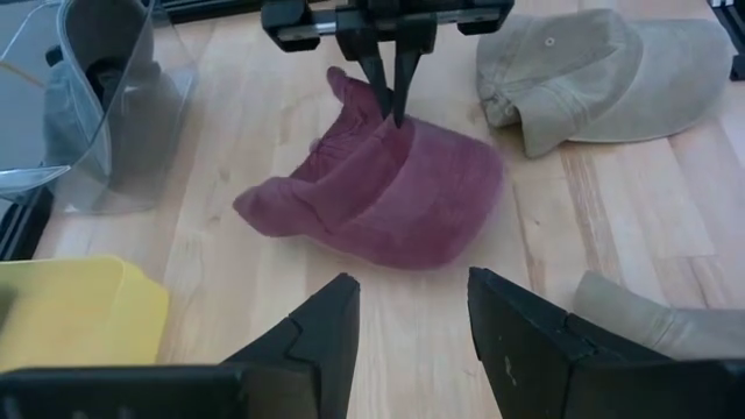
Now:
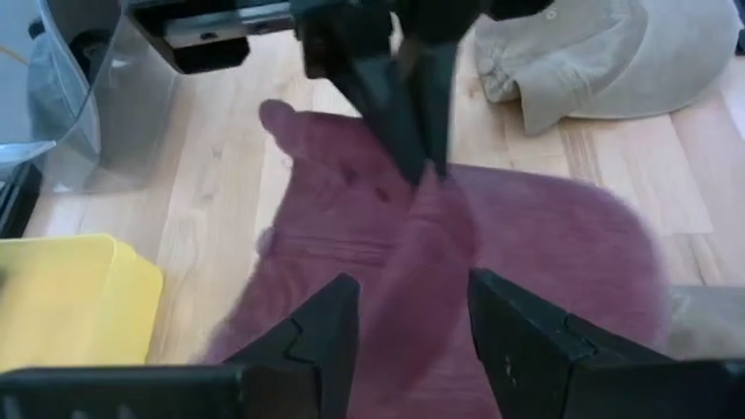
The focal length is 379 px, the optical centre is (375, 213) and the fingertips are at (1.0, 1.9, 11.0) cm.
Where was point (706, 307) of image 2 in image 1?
[707, 330]
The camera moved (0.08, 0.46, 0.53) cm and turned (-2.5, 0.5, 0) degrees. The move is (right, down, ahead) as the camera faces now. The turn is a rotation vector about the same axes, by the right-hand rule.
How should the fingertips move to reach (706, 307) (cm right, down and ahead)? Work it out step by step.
Match in image 1: (707, 330)
Lens distortion: small
With the camera's turn undone = (707, 330) rotated by (2.5, -0.5, 0) degrees = (697, 311)
Disparity in x = 697 - 706 = -9 px, too small to triangulate
Estimated depth: about 21.4 cm
Right of the camera: about 19.0 cm
Down from the camera: about 5.4 cm
Offset = (right, down, depth) - fingertips = (19.0, 5.4, 21.4) - (1.0, 1.9, 11.0) = (18.0, 3.5, 10.4) cm
If I closed now, would that point be between the fingertips? no
